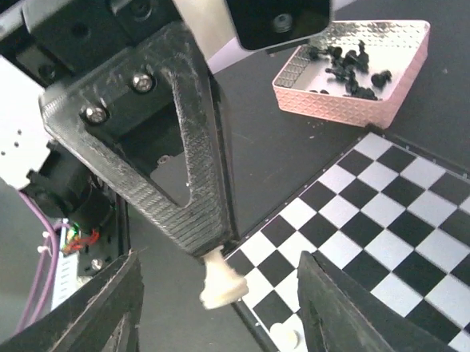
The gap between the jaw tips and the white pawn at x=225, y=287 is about 0.5 cm.
